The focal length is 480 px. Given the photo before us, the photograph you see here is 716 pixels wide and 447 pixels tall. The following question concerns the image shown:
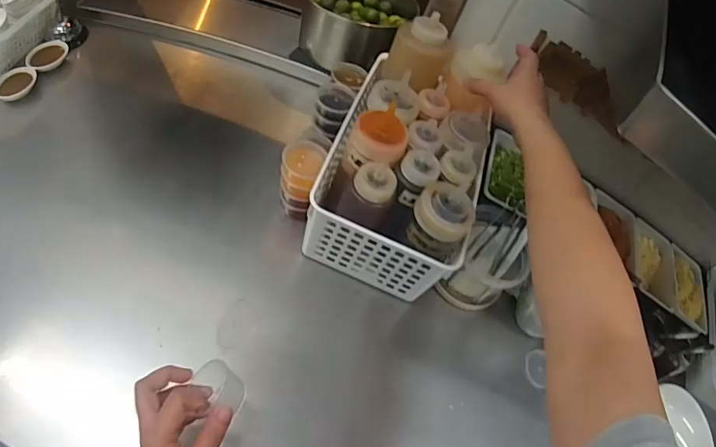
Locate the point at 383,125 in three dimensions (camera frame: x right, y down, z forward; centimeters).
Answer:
(2.8, -10.2, 48.3)

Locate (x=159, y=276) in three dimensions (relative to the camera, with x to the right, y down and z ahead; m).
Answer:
(-0.219, 0.054, 0.493)

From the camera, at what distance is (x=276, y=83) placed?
2.456 feet

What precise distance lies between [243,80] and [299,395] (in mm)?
485

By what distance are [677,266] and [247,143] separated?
27.11 inches

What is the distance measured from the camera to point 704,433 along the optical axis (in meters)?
0.552

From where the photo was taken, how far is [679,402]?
55.3 centimetres

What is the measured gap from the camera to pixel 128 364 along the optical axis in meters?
0.425

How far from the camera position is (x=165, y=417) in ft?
1.042

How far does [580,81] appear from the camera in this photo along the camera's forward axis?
21.70 inches

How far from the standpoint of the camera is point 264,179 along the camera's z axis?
1.992 ft

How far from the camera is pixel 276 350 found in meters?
0.487

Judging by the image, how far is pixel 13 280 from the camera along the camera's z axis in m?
0.444

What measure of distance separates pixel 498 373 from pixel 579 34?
1.439 feet

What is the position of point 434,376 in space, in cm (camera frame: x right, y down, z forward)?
(9.5, 17.9, 54.5)
